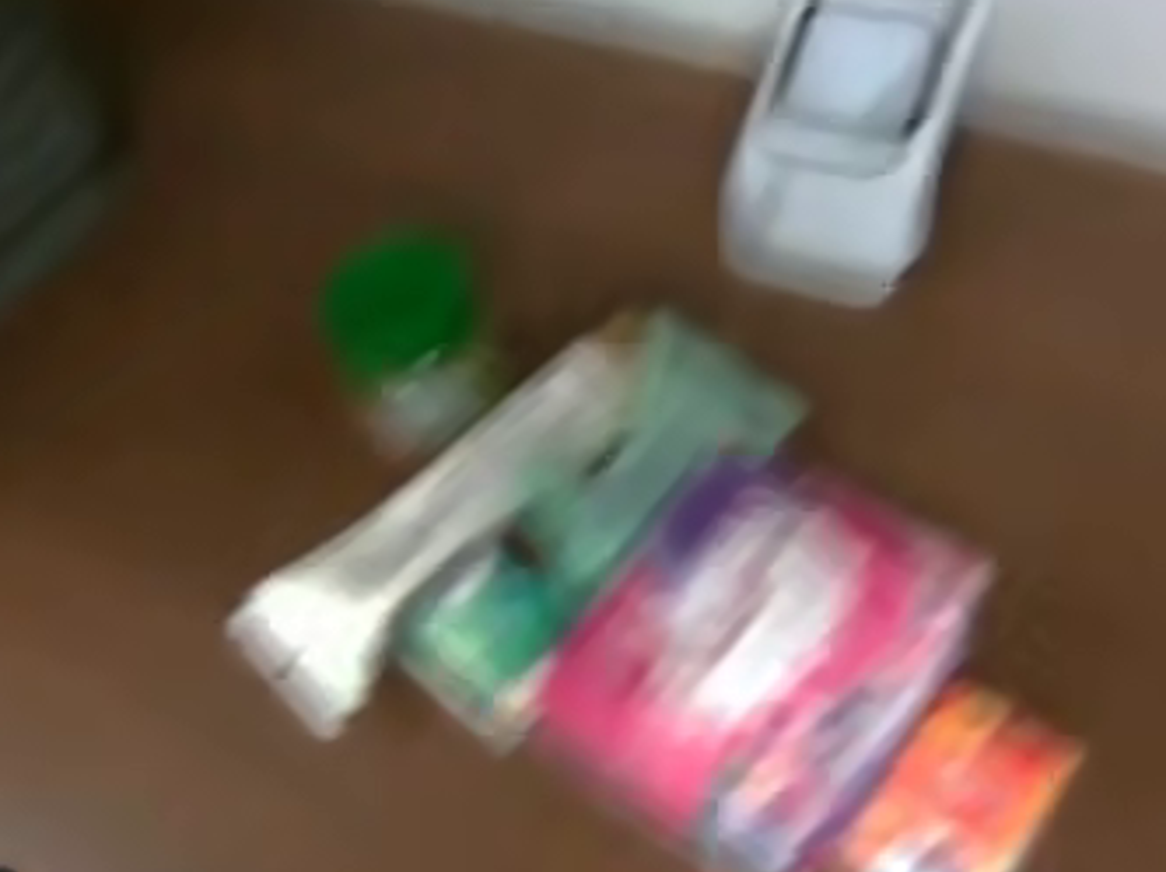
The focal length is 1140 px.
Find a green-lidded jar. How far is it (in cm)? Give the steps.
Location: (400, 316)
Endpoints: (370, 243), (460, 424)
Apparent size = sqrt((460 - 370)**2 + (424 - 243)**2) = 202 px
True size ~ 9.3 cm
Depth = focal length * true size / apparent size = 1140 * 9.3 / 202 = 52.5 cm
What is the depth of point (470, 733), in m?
0.480
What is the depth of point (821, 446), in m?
0.526
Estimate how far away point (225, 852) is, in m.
0.471
